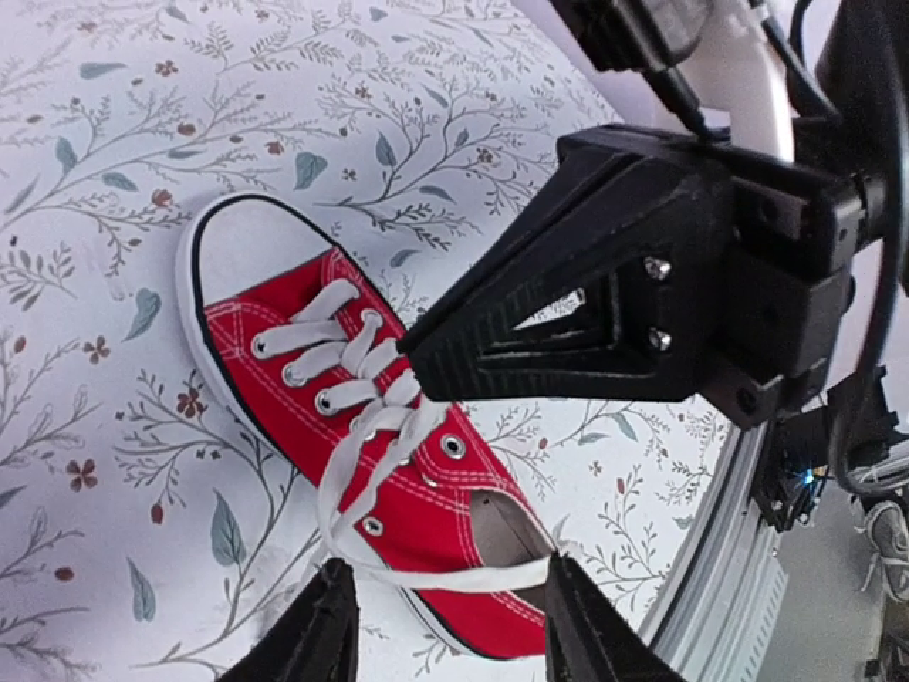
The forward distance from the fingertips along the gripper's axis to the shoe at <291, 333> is 96 millimeters.
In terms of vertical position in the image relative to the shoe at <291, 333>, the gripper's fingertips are further down.
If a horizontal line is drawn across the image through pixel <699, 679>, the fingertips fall above it.
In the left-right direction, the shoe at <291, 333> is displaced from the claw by 60 millimeters left.
